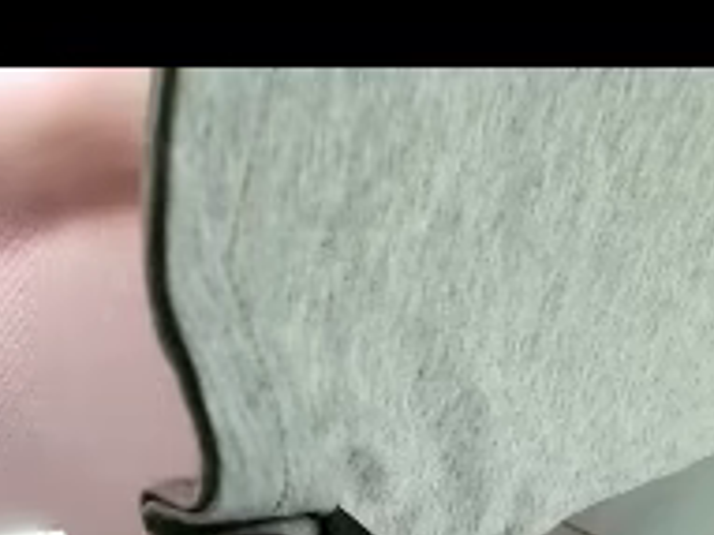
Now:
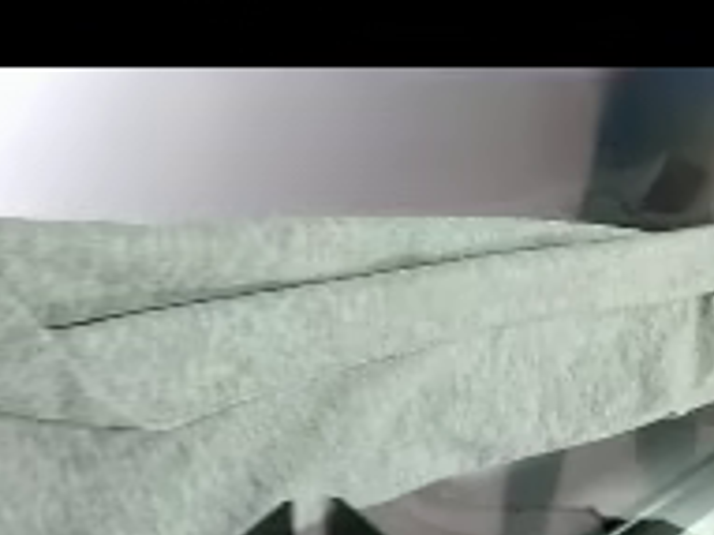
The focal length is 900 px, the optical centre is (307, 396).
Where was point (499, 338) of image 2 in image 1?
out of view
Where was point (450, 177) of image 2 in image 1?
out of view
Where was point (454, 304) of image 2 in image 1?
out of view
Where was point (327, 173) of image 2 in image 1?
out of view
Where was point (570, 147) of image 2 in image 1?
out of view
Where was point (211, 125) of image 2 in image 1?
out of view
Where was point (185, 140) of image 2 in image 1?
out of view
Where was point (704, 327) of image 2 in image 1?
out of view
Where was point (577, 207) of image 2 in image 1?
out of view
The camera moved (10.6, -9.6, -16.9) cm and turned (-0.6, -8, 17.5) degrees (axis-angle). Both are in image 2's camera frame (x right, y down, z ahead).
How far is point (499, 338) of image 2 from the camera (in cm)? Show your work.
Same point in image 1: out of view, so can't triangulate
Depth by eye ≈ 40.1 cm
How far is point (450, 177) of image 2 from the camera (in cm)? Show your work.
Same point in image 1: out of view, so can't triangulate
Depth by eye ≈ 35.9 cm
